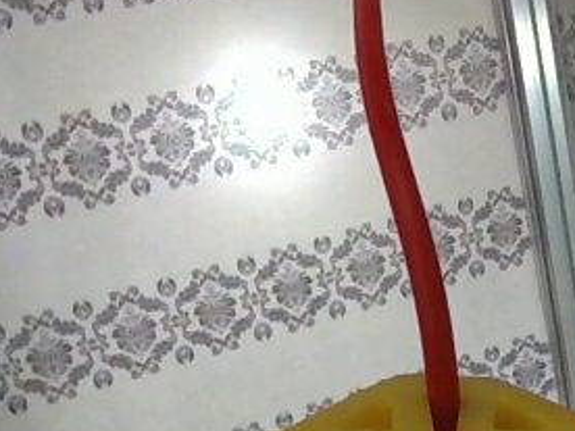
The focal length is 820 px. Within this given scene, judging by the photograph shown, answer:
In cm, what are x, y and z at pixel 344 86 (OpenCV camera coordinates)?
(4.3, -9.8, 61.9)

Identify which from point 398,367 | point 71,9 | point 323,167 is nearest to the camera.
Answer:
point 71,9

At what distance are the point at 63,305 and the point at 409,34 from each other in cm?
32.1

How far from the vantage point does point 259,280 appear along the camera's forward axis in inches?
25.60

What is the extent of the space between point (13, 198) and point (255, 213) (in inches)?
6.56

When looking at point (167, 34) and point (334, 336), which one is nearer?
point (167, 34)

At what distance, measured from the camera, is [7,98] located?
23.35 inches

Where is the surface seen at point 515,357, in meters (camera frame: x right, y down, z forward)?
(0.194, 0.121, 0.697)

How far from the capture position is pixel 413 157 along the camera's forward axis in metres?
0.640

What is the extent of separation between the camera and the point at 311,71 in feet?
2.015

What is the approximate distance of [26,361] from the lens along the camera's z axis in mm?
641

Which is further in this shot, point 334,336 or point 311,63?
point 334,336

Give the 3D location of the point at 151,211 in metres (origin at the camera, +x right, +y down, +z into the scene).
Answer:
(-0.097, -0.005, 0.626)

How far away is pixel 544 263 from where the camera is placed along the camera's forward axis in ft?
2.197

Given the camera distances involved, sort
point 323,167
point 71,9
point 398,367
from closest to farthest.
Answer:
point 71,9 → point 323,167 → point 398,367

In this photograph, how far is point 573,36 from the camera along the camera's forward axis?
1.865ft

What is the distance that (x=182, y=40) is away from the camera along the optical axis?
0.597m

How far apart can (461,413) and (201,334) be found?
1.912 feet

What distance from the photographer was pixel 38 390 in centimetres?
64.8

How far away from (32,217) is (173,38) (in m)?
0.159

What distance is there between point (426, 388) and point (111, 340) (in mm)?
580

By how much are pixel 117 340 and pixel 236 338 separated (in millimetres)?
86

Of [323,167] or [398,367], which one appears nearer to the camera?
[323,167]
